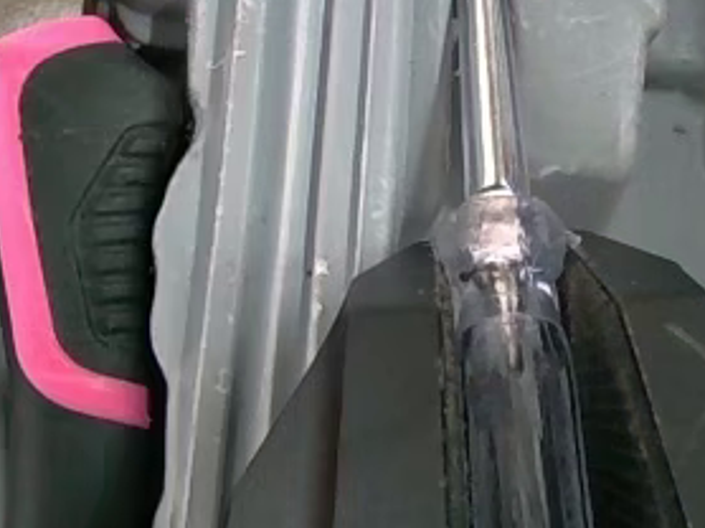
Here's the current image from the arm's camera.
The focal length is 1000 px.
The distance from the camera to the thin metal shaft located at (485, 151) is 10.4 centimetres.
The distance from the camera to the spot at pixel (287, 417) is 7.9 centimetres.
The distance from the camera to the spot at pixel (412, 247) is 9.6 centimetres.
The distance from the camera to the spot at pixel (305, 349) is 9.9 centimetres.
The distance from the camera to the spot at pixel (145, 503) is 9.9 centimetres.
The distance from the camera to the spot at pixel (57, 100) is 10.3 centimetres.
